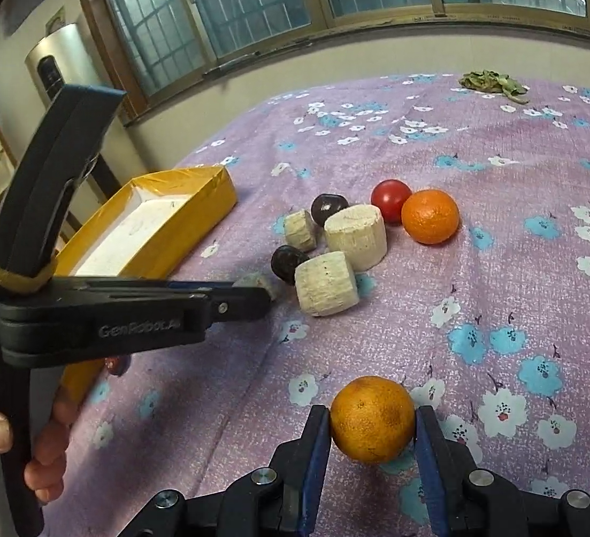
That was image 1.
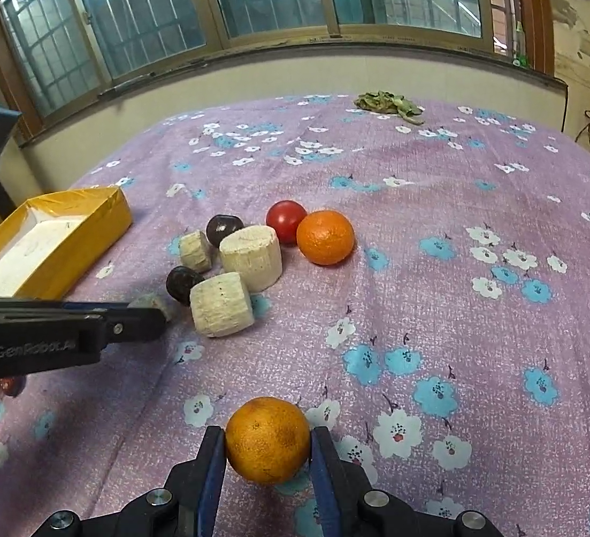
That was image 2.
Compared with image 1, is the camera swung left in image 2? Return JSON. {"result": "no"}
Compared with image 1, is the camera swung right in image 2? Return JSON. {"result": "yes"}
